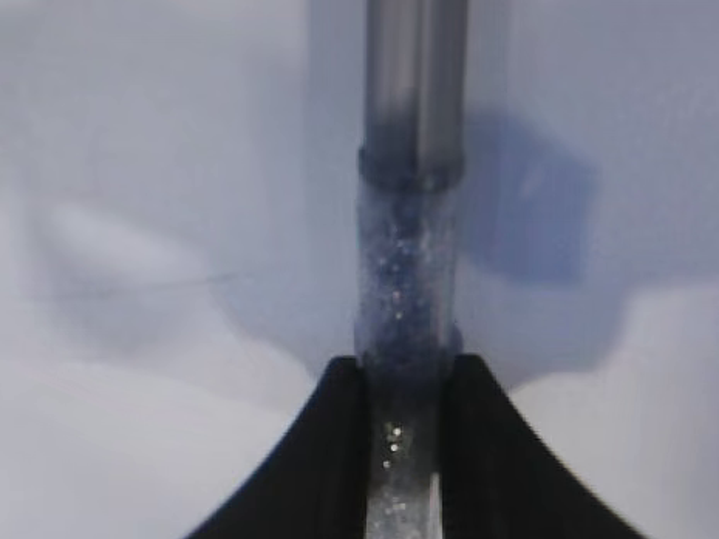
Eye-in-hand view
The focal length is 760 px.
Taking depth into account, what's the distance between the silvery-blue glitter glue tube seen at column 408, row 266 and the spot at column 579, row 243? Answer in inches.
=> Just about 1.0in.
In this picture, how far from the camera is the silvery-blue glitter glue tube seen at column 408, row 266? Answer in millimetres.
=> Roughly 104mm from the viewpoint.
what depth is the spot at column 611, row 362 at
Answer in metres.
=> 0.120m from the camera.
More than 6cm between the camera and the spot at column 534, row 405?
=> Yes.
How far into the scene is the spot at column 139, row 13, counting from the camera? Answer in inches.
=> It's 4.1in away.
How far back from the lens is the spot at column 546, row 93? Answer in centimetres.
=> Around 10.0cm.
